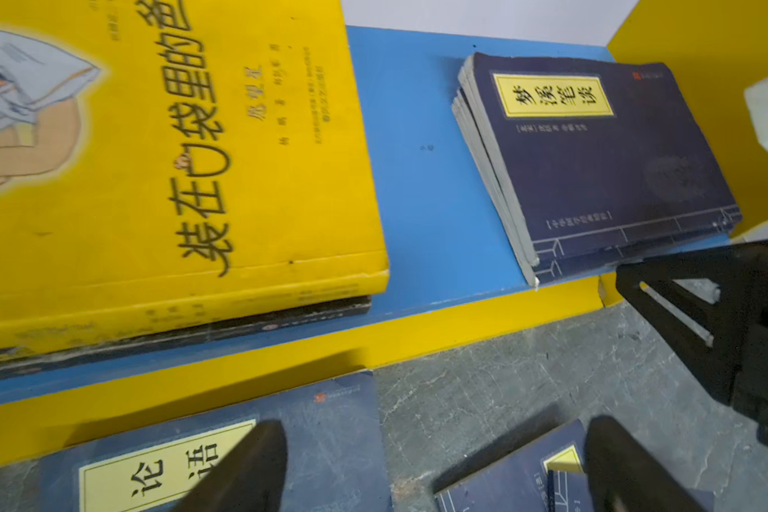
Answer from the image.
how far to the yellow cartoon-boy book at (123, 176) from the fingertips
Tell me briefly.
12.0 cm.

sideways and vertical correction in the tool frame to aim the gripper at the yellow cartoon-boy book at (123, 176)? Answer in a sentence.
To line the gripper up with the yellow cartoon-boy book at (123, 176) in its own frame, it should move 9.7 cm to the left and 4.5 cm up.

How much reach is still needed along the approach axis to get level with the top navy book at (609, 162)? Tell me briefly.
The top navy book at (609, 162): 18.1 cm.

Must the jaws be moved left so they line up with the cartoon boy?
yes

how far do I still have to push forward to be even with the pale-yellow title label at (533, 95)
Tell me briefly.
Estimated 20.0 cm.

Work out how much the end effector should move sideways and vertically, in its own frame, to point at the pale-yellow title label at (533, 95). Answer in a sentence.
Move 7.1 cm to the right and 4.5 cm up.

